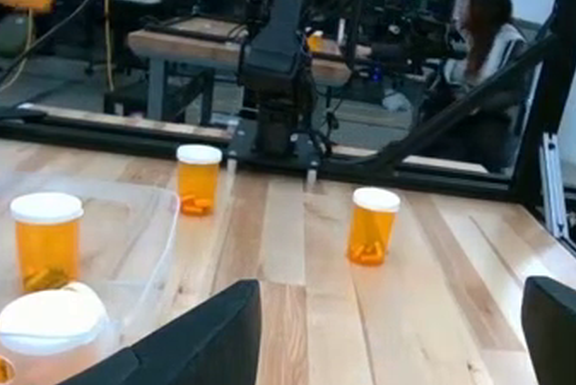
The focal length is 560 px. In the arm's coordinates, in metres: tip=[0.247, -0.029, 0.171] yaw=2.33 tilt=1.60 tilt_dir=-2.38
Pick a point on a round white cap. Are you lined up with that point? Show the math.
Round white cap: pixel (60, 315)
Spot straight below the gripper: below the picture
Offset right in the picture: about -0.138 m
Offset up in the picture: about 0.148 m
Picture right, in the arm's axes = (cos(yaw), sin(yaw)) = (cos(2.33), sin(2.33)) = (-0.688, 0.725)
Picture up, in the arm's axes = (-sin(yaw), cos(yaw)) = (-0.725, -0.688)
Move = offset right * picture right + offset up * picture up = -0.138 * (-0.688, 0.725) + 0.148 * (-0.725, -0.688) = (-0.012, -0.202) m
New position = tip + move = (0.247, -0.029) + (-0.012, -0.202) = (0.235, -0.231) m
Distance to move = sqrt((-0.012)^2 + (-0.202)^2) = 0.202 m
Lined up (within 0.02 m)? 0.202 >= 0.02, so no
